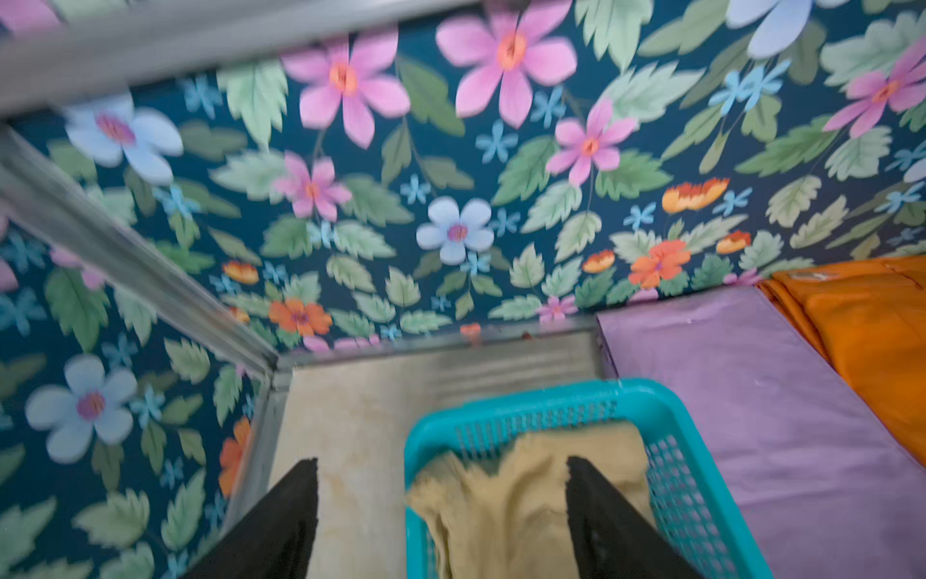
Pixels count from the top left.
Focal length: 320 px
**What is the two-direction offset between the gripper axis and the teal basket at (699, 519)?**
8.3 inches to the right, 7.8 inches down.

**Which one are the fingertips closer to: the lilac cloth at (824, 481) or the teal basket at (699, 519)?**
The teal basket.

